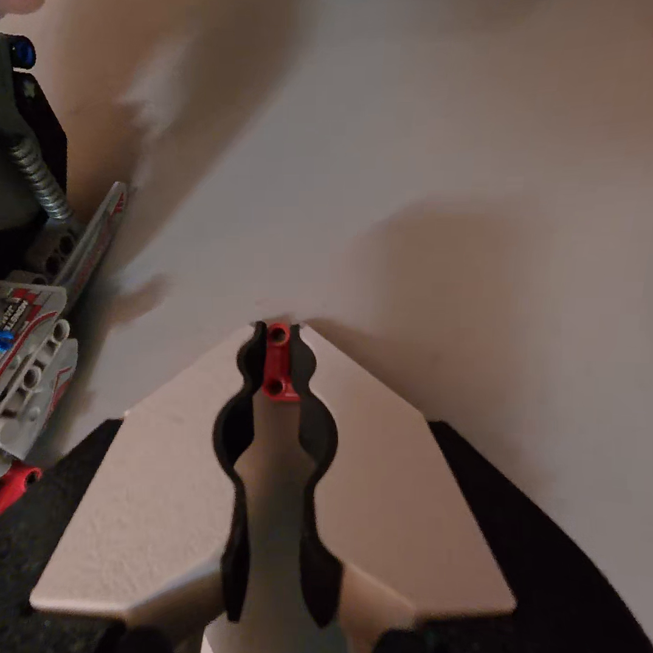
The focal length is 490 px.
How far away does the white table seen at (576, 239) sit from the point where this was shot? 6.4 inches.
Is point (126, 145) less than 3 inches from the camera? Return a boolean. False
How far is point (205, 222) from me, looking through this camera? 6.7 inches.
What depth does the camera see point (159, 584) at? 2.4 inches.
